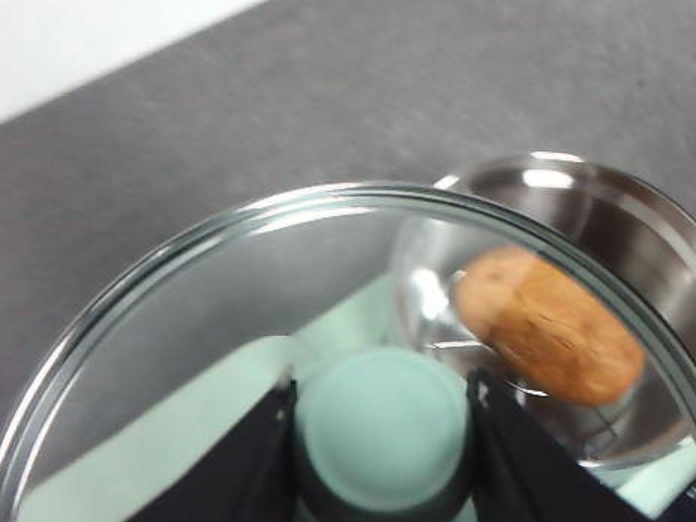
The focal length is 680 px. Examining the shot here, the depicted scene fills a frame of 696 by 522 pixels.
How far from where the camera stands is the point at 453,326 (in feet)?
0.99

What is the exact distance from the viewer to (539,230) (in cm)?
17.9

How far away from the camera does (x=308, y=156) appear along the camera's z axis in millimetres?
520

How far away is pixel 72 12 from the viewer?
0.52 meters

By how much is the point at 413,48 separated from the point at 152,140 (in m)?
0.23

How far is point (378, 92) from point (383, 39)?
0.207 ft

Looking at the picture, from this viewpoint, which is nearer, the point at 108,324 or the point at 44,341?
the point at 108,324

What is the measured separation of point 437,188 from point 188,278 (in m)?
0.07

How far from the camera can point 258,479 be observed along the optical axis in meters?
0.09

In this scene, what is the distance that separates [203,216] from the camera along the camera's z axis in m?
0.49

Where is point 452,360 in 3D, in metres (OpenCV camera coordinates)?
(0.046, 0.044, 0.301)

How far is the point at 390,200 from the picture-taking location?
184mm

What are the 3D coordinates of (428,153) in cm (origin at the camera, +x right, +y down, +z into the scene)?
(6.2, -8.3, 52.2)

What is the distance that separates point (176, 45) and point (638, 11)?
0.41 m

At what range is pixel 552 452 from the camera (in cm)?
9.1

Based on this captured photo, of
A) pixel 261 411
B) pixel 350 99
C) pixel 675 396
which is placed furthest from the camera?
pixel 350 99

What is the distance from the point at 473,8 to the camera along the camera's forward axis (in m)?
0.61

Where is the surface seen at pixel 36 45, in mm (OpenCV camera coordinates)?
(-233, -162, 521)

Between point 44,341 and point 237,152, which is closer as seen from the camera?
point 44,341

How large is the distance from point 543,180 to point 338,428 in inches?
10.68

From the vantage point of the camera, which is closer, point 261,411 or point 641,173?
point 261,411

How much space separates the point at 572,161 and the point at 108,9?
38.5cm

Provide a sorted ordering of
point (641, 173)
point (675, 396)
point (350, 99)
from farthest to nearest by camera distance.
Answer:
point (350, 99), point (641, 173), point (675, 396)
